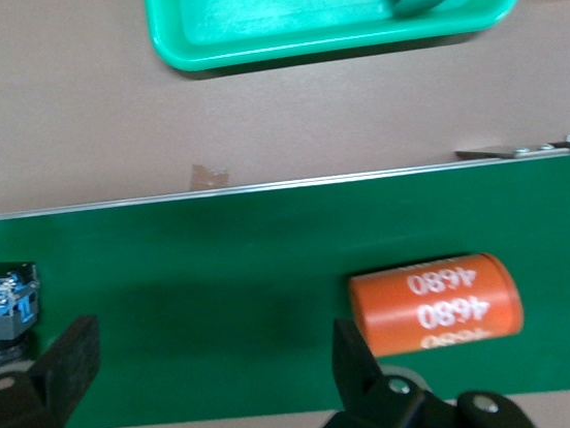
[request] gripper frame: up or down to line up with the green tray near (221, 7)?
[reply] Go up.
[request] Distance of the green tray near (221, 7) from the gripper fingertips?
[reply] The green tray near (221, 7) is 23.2 cm away.
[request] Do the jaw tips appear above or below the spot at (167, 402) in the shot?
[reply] In the shot, the jaw tips are above the spot at (167, 402).
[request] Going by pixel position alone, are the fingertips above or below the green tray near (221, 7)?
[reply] In the photo, the fingertips are below the green tray near (221, 7).
